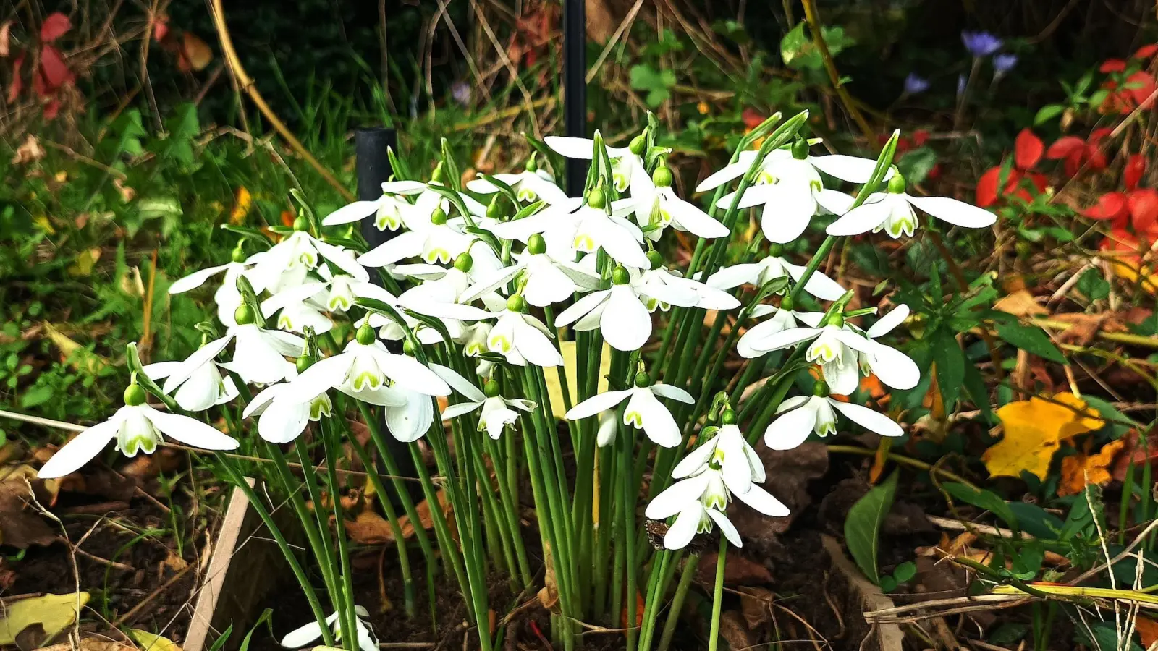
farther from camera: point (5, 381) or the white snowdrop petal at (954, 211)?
Point (5, 381).
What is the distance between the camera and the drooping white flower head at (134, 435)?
28.7 centimetres.
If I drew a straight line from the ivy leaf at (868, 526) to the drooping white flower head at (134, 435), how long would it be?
22.6 centimetres.
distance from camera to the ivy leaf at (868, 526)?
39.7 centimetres.
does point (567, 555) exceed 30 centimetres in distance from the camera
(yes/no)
Yes.
